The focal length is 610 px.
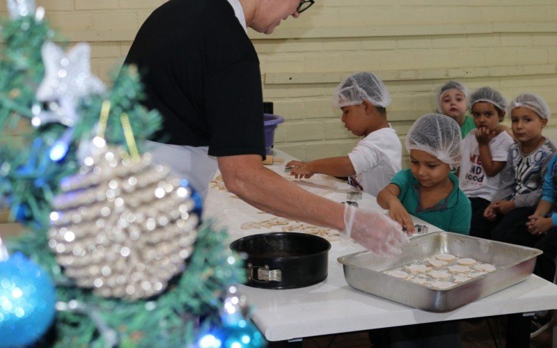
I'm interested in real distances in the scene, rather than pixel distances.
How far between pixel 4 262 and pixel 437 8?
458 centimetres

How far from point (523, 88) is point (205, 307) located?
15.7ft

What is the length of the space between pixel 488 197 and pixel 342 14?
1.67 m

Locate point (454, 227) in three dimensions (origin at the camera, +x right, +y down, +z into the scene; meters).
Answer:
(0.74, 0.23, 2.57)

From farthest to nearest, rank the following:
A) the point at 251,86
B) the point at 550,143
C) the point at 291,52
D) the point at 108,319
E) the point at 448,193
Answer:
the point at 291,52 > the point at 550,143 > the point at 448,193 > the point at 251,86 > the point at 108,319

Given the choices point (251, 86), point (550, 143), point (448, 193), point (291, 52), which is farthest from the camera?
point (291, 52)

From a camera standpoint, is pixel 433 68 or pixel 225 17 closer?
pixel 225 17

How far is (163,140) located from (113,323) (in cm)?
113

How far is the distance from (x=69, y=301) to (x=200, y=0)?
1.24 metres

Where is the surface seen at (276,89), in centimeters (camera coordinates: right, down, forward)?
(-1, -61, 438)

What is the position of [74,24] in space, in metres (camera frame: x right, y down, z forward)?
(-1.32, -0.97, 3.92)

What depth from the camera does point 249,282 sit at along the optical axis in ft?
5.76

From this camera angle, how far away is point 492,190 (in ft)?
12.9

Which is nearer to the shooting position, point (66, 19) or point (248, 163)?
point (248, 163)

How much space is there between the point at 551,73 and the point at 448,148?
2786mm

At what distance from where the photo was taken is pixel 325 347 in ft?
10.2

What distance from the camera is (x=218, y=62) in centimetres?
154

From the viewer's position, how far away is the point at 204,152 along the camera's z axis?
1.79 m

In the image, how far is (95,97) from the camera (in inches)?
22.9

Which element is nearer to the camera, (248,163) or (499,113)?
(248,163)

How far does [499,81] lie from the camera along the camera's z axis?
4859 mm

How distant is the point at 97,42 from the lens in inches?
157

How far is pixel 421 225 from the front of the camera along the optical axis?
7.71ft
